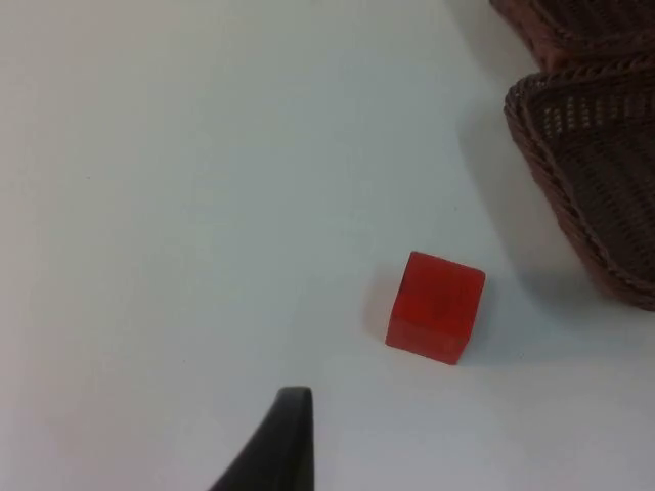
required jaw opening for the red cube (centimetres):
5
